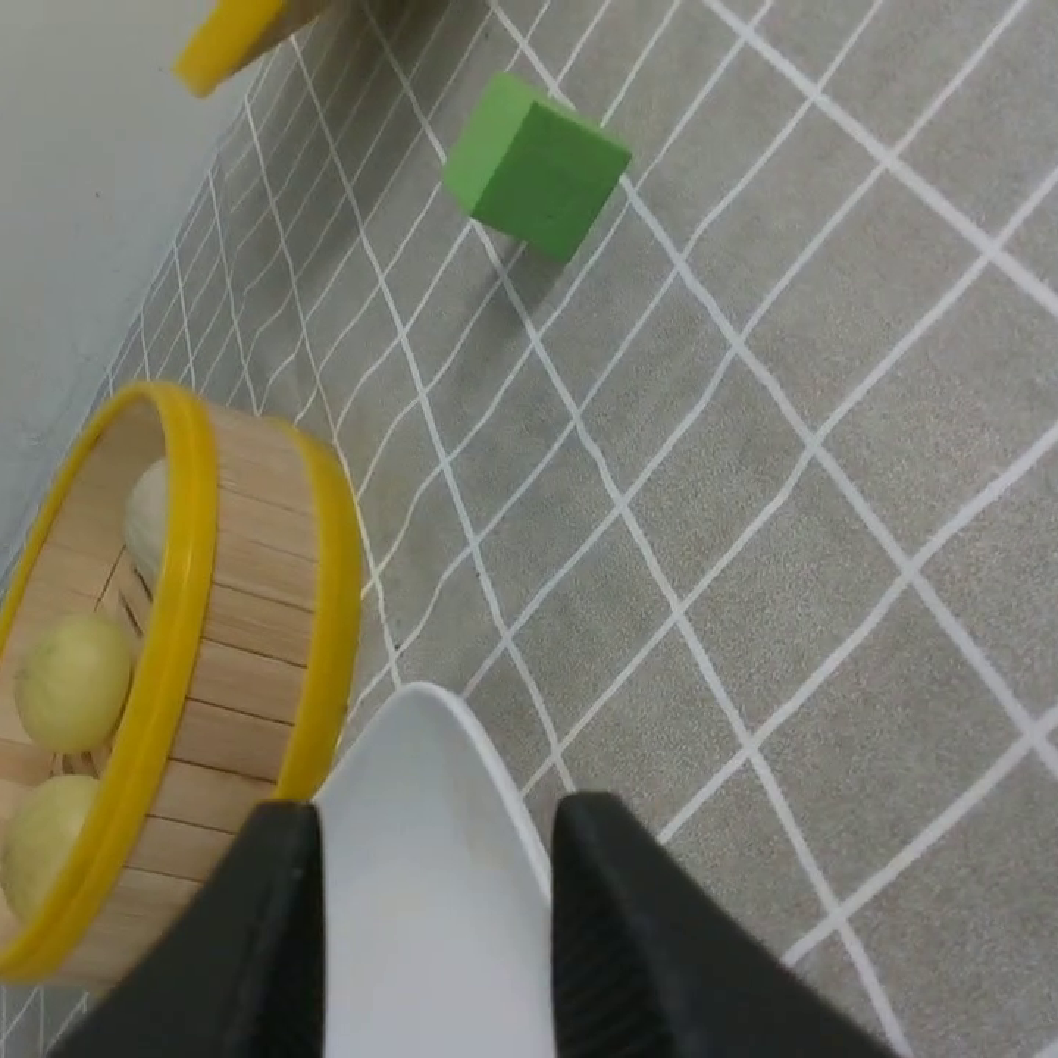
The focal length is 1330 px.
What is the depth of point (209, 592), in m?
0.417
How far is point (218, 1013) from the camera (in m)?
0.081
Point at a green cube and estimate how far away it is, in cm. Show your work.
Position in the image: (535, 163)
Edge pixels: (463, 129), (600, 210)
Apparent span = √((600 − 463)² + (210 − 129)²) = 159 px
Real span ≈ 4.7 cm
Depth = focal length × real span / apparent span = 1330 × 4.7 / 159 = 39.3 cm
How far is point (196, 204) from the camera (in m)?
0.814
